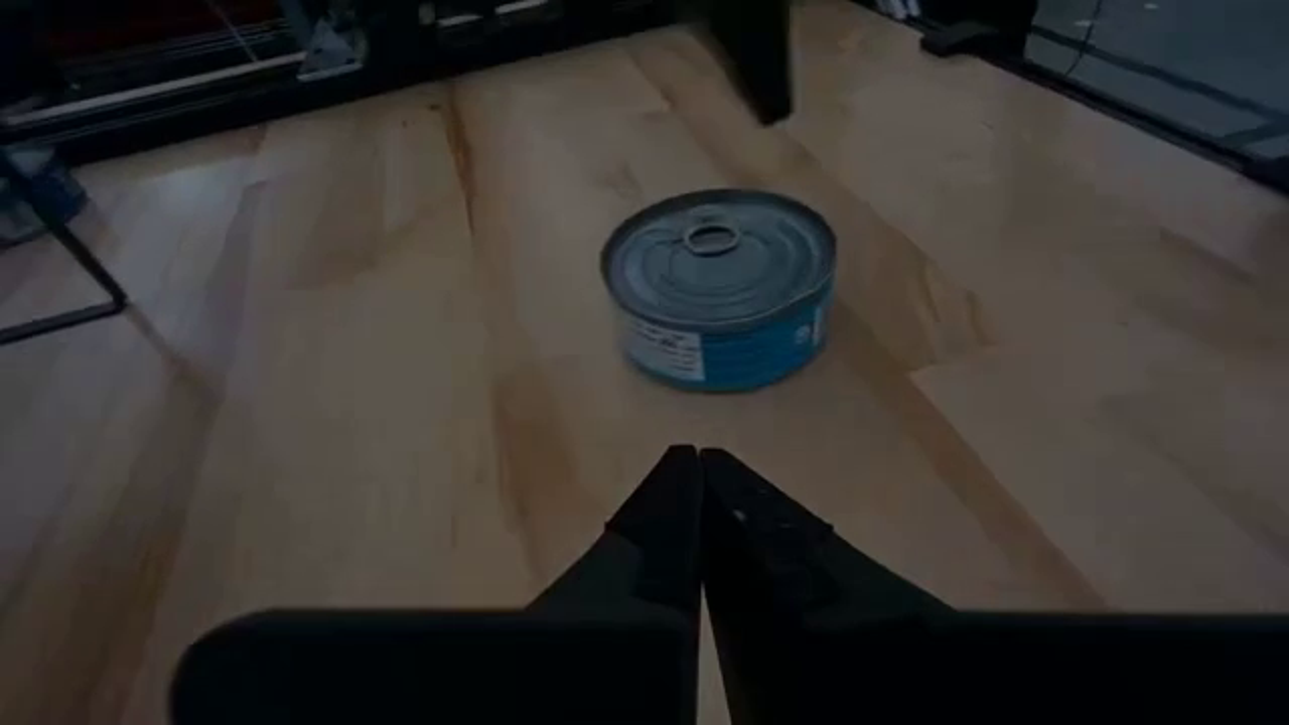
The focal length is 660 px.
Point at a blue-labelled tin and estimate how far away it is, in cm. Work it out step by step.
Pixel: (718, 262)
Edge pixels: (611, 290), (830, 290)
Span in the image = 830 - 611 = 219 px
Physical span ≈ 7.4 cm
Depth = focal length * physical span / span in the image = 660 * 7.4 / 219 = 22.3 cm
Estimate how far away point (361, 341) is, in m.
0.279
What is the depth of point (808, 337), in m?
0.226
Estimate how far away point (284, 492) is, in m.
0.222
